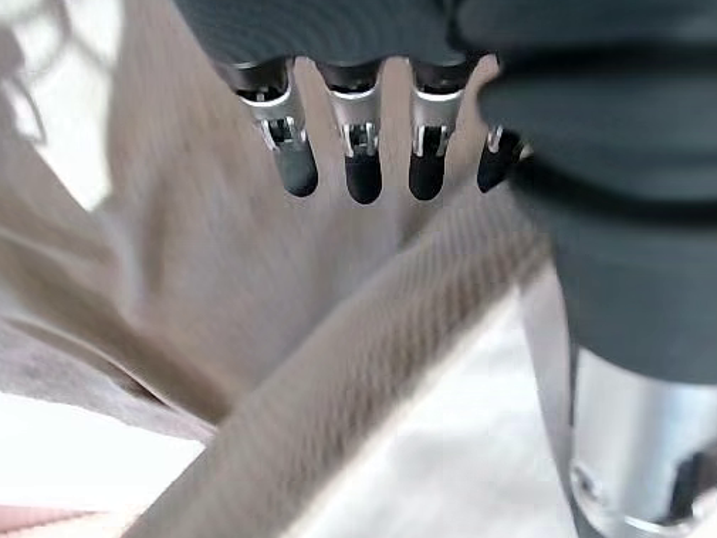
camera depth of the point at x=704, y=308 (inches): 2.7
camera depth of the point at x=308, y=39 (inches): 3.4
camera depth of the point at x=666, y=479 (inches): 3.6
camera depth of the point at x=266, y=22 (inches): 3.3
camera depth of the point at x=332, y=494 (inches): 5.1
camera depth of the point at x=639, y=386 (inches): 3.3
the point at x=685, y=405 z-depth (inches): 3.2
